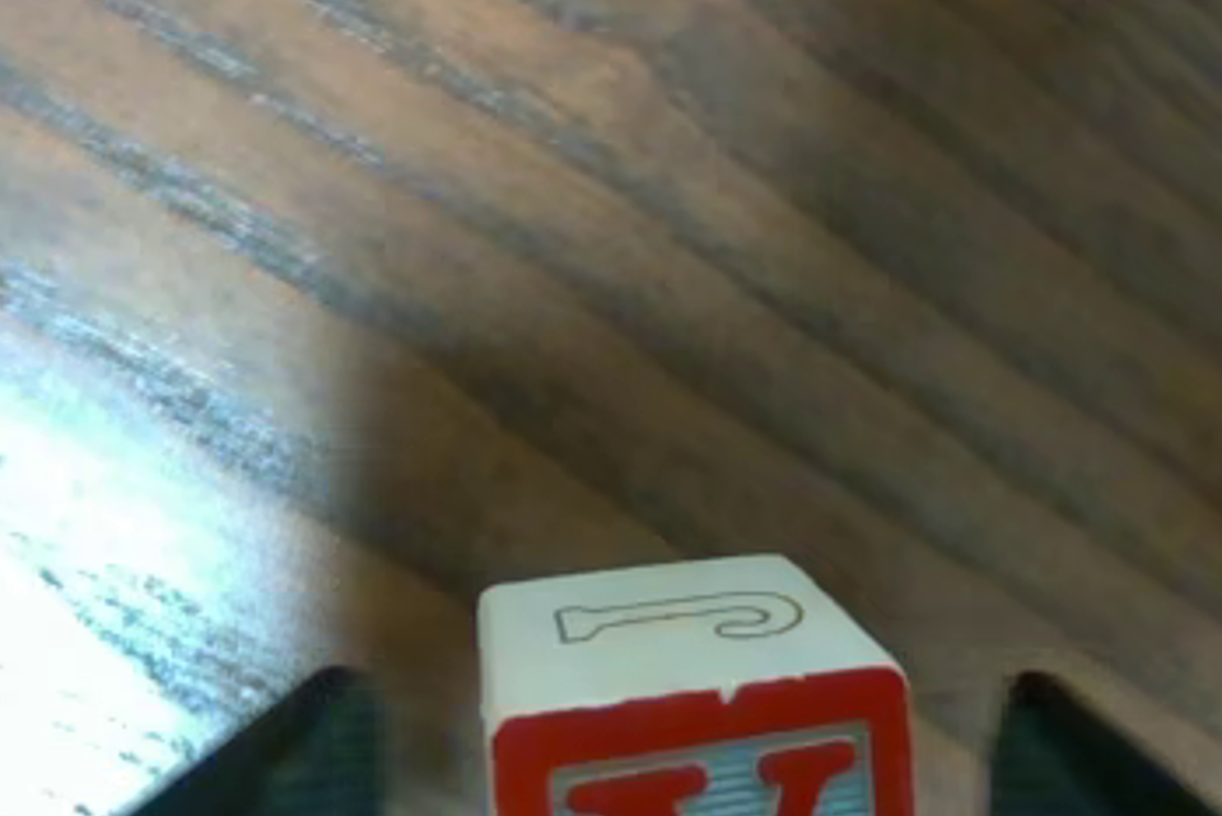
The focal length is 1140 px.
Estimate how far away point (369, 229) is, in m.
0.10
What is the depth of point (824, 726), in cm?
7.8
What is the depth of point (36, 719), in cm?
9.8
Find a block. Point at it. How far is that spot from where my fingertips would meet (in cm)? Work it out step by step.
Where the fingertips would meet: at (663, 730), depth: about 9.5 cm
Block: at (702, 768), depth: about 7.6 cm
Ahead = object depth - fingertip depth = 7.6 - 9.5 = -1.9 cm
Right of the fingertips: about 0.3 cm
Down from the fingertips: about -0.4 cm
Straight-line distance = sqrt(ahead^2 + right^2 + down^2) = sqrt((-1.9)^2 + 0.3^2 + (-0.4)^2) = 2.0 cm
